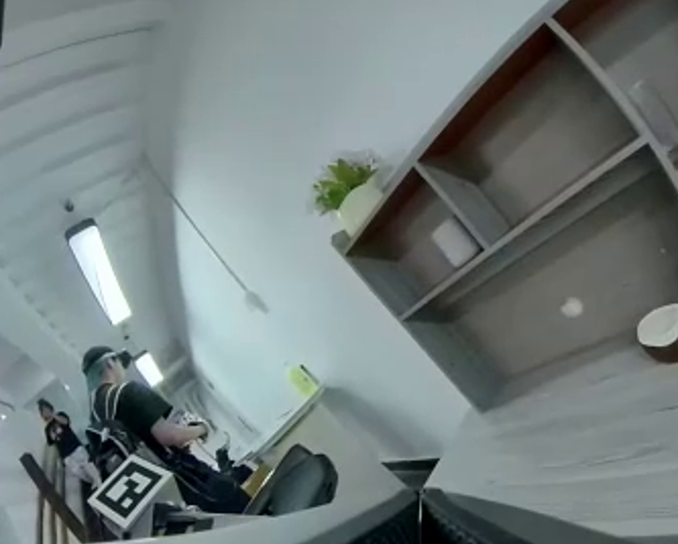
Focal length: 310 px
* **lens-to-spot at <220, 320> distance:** 2373 mm
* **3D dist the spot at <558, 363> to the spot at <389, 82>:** 783 mm
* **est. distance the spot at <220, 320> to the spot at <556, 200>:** 2371 mm
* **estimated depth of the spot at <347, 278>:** 1125 mm
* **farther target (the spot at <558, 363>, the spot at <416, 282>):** the spot at <416, 282>
